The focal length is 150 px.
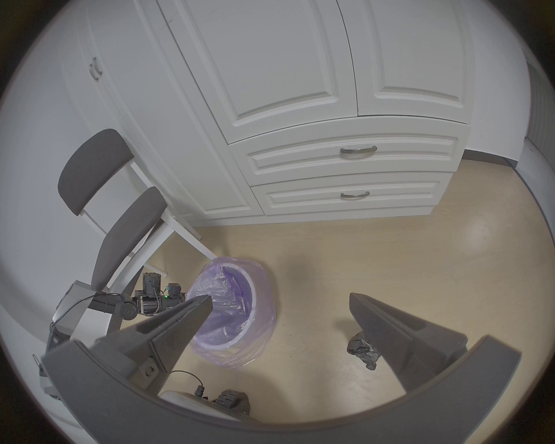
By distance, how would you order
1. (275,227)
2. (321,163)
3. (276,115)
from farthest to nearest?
(275,227) > (321,163) > (276,115)

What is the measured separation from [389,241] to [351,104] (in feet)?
1.715

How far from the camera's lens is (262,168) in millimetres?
513

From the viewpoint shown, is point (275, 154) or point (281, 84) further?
point (275, 154)

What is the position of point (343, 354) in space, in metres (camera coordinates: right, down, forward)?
(0.206, 0.413, 0.352)

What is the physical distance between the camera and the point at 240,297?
41.1cm

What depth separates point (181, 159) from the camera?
0.517 metres

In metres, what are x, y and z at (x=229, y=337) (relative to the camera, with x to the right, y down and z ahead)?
(-0.114, 0.273, 0.291)

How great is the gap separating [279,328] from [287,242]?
358mm

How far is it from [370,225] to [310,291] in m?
0.392

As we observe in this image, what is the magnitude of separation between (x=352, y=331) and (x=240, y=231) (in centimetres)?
69.5

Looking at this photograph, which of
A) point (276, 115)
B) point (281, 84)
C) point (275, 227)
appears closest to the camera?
point (281, 84)

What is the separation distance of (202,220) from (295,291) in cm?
68.7

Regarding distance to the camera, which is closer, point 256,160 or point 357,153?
point 357,153

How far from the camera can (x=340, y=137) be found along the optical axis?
36.9 cm

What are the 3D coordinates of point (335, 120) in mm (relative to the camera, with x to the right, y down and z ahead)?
(153, -269, 335)

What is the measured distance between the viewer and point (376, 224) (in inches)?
23.56

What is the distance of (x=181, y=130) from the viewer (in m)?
0.414

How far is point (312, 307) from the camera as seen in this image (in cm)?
48.0

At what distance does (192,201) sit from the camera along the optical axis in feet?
2.402

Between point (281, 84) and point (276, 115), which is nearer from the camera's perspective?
point (281, 84)

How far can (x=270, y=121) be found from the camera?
14.69 inches

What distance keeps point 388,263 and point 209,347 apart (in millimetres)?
636
